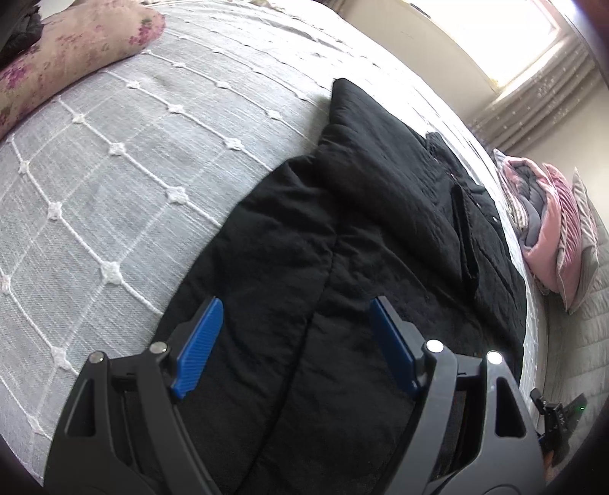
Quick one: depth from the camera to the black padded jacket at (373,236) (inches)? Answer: 6.8 inches
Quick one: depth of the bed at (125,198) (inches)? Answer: 4.9 inches
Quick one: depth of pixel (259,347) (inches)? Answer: 4.4 inches
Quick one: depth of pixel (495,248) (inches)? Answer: 10.6 inches
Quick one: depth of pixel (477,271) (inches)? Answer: 8.1 inches
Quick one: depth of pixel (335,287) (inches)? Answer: 5.8 inches
